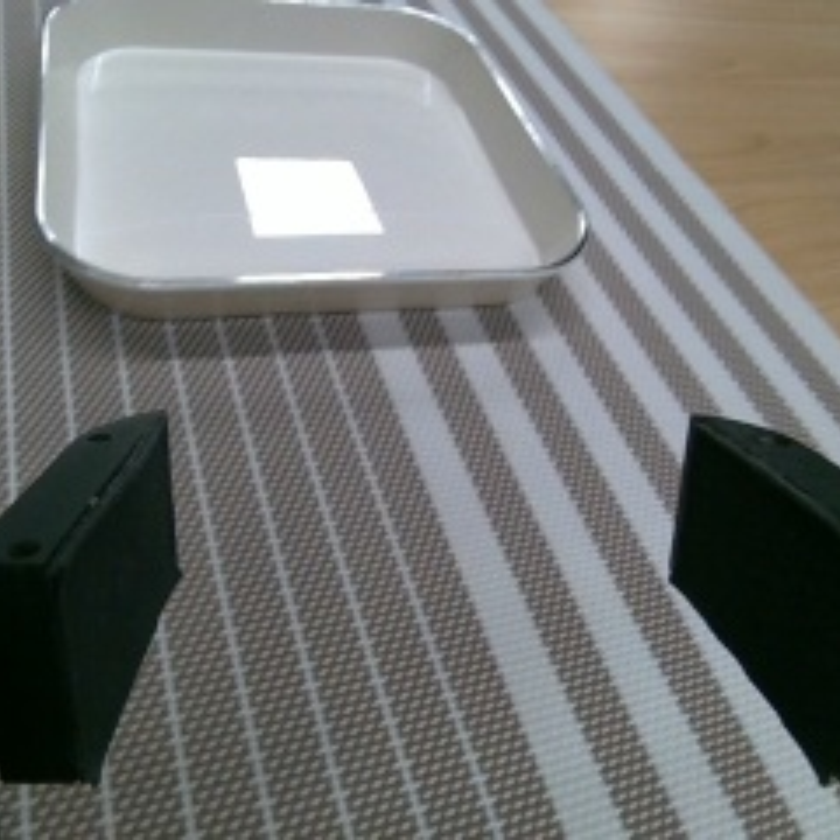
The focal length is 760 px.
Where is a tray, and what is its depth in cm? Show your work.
Location: (295, 166)
Edges: (40, 159), (544, 159)
Size in the image = 544 − 40 = 504 px
Actual size ≈ 15.1 cm
Distance from the camera = focal length × actual size ÷ size in the image = 760 × 15.1 ÷ 504 = 22.8 cm
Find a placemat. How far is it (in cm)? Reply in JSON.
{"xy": [435, 666], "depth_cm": 15.0}
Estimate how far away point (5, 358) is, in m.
0.179
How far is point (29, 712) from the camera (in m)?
0.067
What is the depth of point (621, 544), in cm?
17.5
